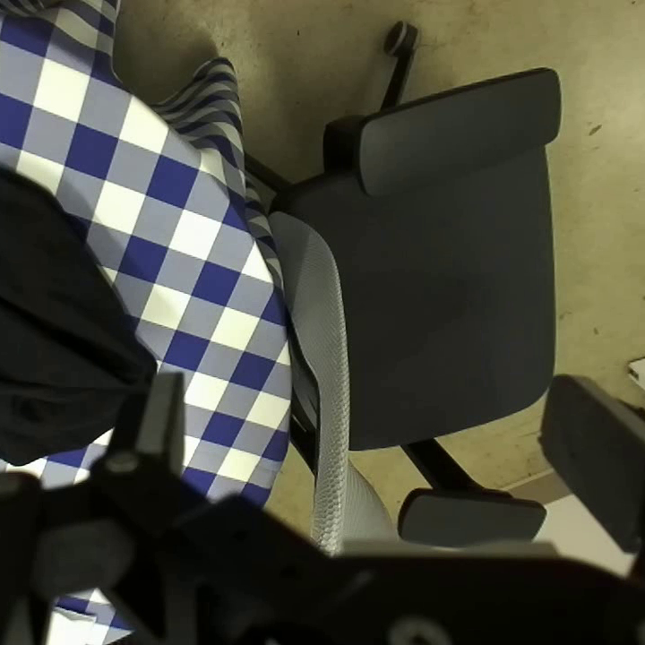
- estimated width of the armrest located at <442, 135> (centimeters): 10.7
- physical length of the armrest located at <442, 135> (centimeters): 27.4
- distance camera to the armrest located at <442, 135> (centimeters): 81.9
